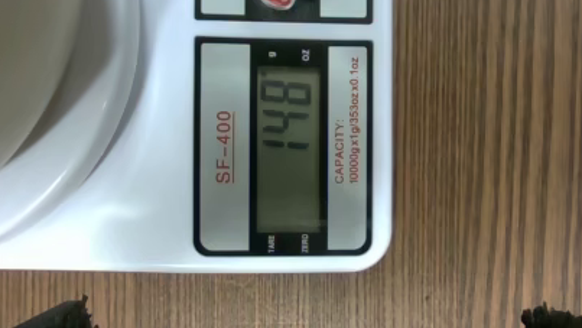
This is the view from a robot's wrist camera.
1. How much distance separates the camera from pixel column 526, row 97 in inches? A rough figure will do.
6 inches
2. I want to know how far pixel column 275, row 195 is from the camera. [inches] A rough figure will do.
6 inches
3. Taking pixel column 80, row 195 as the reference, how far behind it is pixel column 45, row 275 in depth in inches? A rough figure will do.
1 inch
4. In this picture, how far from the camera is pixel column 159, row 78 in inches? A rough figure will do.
6 inches
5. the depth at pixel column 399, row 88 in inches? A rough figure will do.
6 inches
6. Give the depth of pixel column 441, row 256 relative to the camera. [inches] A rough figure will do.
6 inches
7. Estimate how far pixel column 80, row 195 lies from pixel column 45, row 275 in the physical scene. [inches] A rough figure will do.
2 inches
